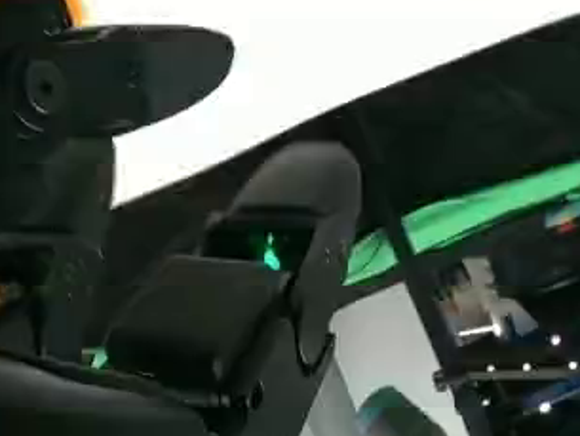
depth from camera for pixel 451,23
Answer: Roughly 49.1 centimeters from the viewpoint.
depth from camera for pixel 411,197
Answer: Roughly 90.3 centimeters from the viewpoint.
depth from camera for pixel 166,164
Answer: Roughly 52.3 centimeters from the viewpoint.
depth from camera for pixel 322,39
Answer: Roughly 41.0 centimeters from the viewpoint.
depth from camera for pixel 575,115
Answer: Roughly 96.4 centimeters from the viewpoint.
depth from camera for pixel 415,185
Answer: Roughly 90.8 centimeters from the viewpoint.
